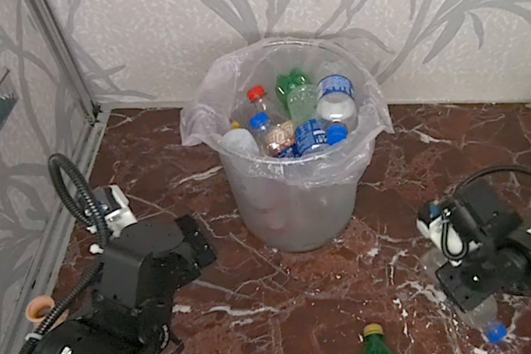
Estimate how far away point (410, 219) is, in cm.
105.1
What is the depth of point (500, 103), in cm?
125.1
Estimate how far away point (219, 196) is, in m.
1.083
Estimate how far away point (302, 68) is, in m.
0.971
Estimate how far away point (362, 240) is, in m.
1.022
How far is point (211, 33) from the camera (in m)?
1.132
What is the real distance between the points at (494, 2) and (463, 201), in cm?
56.2
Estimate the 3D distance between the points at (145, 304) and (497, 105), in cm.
92.6
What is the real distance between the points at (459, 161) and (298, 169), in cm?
47.1
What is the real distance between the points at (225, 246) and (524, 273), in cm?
58.2
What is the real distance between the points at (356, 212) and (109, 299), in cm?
58.8
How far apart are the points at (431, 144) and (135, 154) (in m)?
0.597
